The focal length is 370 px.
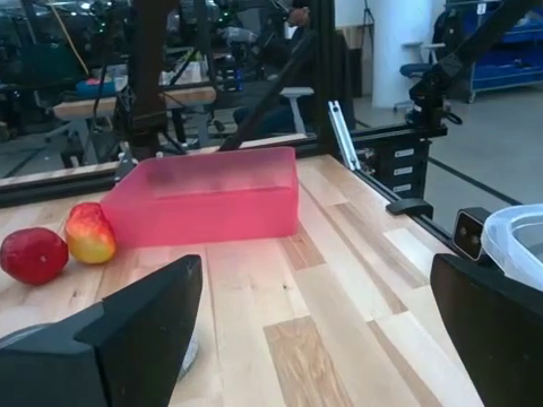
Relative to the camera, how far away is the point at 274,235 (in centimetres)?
47.8

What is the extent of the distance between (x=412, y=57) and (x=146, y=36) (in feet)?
12.787

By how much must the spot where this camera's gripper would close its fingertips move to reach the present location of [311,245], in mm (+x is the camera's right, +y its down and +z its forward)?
(34, 32, 343)

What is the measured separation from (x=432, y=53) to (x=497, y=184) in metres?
1.876

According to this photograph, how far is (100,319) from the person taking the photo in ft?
0.220

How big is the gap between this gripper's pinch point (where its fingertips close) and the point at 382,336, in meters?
0.234

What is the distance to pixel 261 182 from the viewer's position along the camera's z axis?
0.612m

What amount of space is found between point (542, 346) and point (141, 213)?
1.464 feet

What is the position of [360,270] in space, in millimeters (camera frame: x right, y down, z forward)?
(97, 74, 395)

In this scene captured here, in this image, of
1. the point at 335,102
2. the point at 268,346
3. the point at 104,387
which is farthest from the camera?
the point at 335,102

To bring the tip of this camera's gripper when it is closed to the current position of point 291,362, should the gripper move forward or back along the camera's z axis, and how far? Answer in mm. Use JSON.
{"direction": "forward", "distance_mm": 186}

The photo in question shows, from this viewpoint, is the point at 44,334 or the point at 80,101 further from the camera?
the point at 80,101

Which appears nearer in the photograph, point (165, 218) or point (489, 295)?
point (489, 295)

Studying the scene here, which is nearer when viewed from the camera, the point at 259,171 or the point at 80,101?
the point at 259,171

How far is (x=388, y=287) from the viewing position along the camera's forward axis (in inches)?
14.33

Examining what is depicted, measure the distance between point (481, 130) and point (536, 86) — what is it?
8.508 feet

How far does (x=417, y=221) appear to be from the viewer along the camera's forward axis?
477mm

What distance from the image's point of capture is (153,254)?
0.471 metres

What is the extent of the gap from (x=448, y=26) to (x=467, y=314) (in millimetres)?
4243

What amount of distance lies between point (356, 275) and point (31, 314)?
343 millimetres

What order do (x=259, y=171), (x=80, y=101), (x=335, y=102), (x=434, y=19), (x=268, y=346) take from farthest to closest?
(x=434, y=19), (x=80, y=101), (x=335, y=102), (x=259, y=171), (x=268, y=346)

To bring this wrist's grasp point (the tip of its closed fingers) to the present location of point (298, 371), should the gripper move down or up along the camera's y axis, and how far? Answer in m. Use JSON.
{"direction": "down", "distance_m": 0.112}

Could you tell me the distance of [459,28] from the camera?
353.6 cm

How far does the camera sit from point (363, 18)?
4456 millimetres

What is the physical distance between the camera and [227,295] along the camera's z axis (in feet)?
1.252

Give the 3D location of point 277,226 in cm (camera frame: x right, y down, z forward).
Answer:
(0.8, 3.0, 47.0)

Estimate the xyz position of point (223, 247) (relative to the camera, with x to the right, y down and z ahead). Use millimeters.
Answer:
(-61, 56, 471)
